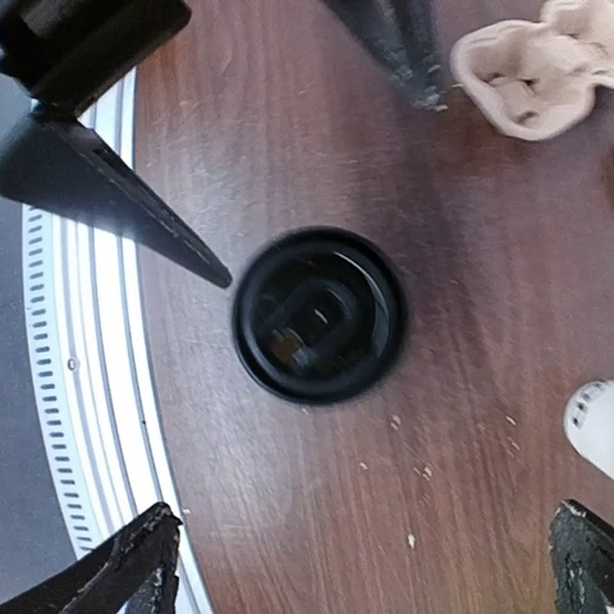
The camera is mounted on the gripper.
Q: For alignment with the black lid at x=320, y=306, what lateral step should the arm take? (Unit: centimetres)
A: 2.0 cm left
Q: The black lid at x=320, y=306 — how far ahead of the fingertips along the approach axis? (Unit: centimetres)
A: 11.9 cm
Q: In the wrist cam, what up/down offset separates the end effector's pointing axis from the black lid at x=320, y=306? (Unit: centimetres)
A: 0.6 cm up
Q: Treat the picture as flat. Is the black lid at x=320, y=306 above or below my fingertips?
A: above
